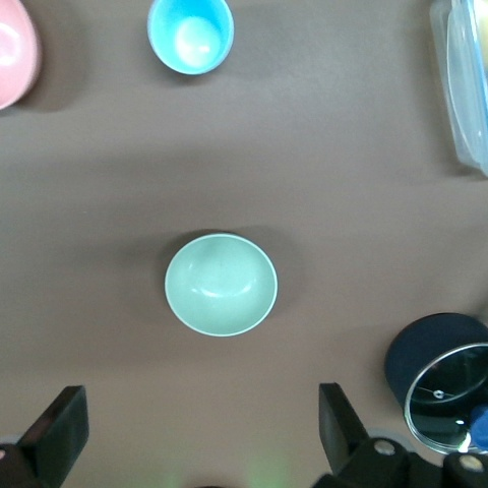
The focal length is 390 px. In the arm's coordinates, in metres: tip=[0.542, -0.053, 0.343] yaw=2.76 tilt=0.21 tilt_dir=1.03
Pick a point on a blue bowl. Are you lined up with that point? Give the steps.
Blue bowl: pixel (190, 31)
Going straight down, the gripper lands at: (227, 206)
Error right in the image ≈ -0.037 m
Error up in the image ≈ 0.193 m
Image right, in the arm's axes = (cos(yaw), sin(yaw)) = (cos(2.76), sin(2.76)) = (-0.928, 0.372)
Image up, in the arm's axes = (-sin(yaw), cos(yaw)) = (-0.372, -0.928)
Move = error right · image right + error up · image up = -0.037 · (-0.928, 0.372) + 0.193 · (-0.372, -0.928) = (-0.037, -0.193) m
Target = tip + move = (0.542, -0.053) + (-0.037, -0.193) = (0.505, -0.246) m
Distance to move = √((-0.037)² + (-0.193)²) = 0.197 m
Lined up (within 0.02 m)? 0.197 ≥ 0.02, so no
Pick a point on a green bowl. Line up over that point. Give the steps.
Green bowl: pixel (222, 279)
Going straight down, the gripper lands at: (227, 206)
Error right in the image ≈ -0.009 m
Error up in the image ≈ -0.096 m
Image right, in the arm's axes = (cos(yaw), sin(yaw)) = (cos(2.76), sin(2.76)) = (-0.928, 0.372)
Image up, in the arm's axes = (-sin(yaw), cos(yaw)) = (-0.372, -0.928)
Move = error right · image right + error up · image up = -0.009 · (-0.928, 0.372) + (-0.096) · (-0.372, -0.928) = (0.044, 0.086) m
Target = tip + move = (0.542, -0.053) + (0.044, 0.086) = (0.586, 0.033) m
Distance to move = √(0.044² + 0.086²) = 0.097 m
Lined up to begin with (within 0.02 m)? 0.097 ≥ 0.02, so no
